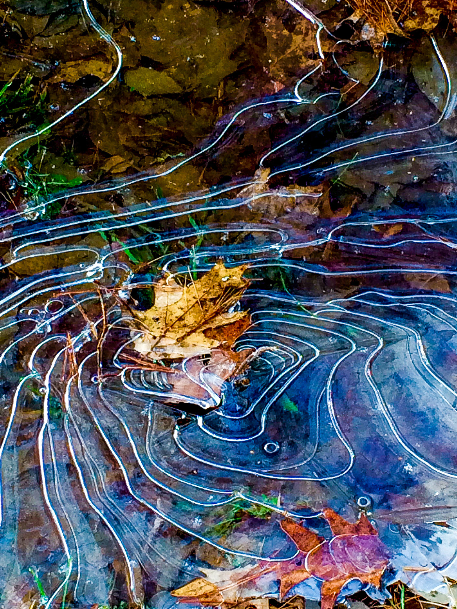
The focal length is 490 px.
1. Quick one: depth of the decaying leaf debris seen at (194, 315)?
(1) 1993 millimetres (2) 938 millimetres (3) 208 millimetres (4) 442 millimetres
(4) 442 millimetres
